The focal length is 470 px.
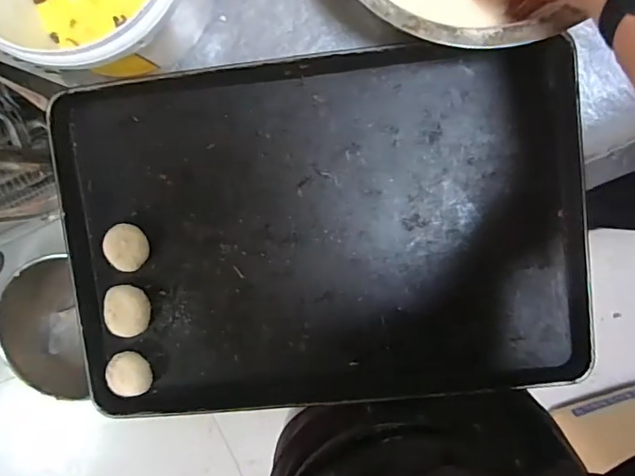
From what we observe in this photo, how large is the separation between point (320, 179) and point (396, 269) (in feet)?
0.470

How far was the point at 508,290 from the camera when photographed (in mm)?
565

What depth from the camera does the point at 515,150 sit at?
543 mm

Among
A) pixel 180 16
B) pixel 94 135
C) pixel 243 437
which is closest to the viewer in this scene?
pixel 180 16

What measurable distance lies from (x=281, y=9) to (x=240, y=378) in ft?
1.470

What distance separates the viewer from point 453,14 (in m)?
0.536

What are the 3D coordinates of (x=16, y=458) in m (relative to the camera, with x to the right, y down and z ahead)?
(-0.941, 0.689, 1.461)

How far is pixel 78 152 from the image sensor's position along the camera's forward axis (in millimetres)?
576

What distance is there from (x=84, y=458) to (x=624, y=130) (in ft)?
5.802

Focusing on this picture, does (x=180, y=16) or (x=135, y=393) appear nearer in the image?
(x=180, y=16)

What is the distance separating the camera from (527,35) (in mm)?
438

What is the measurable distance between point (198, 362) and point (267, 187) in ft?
0.779

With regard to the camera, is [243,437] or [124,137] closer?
[124,137]

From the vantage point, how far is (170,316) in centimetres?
59.0

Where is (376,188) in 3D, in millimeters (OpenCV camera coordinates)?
(71, -60, 560)

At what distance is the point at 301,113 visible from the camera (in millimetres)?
555

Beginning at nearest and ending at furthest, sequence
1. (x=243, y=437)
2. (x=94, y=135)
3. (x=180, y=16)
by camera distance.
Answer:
(x=180, y=16) < (x=94, y=135) < (x=243, y=437)

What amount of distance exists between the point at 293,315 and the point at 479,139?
30.8cm

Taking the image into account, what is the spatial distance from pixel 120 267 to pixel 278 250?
19.3 cm

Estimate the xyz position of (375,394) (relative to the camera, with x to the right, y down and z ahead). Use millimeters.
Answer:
(70, 191, 568)

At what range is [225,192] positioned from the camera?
57.7cm

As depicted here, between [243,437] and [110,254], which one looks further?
[243,437]

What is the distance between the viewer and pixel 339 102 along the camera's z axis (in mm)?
549
